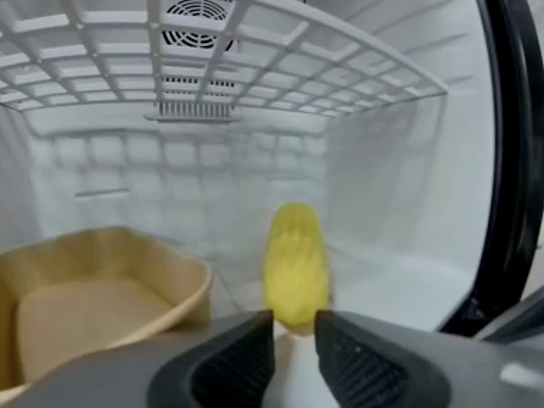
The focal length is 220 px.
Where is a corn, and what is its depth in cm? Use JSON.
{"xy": [296, 262], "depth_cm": 13.6}
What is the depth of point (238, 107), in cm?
24.3
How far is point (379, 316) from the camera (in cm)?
13.2
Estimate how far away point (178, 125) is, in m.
0.21
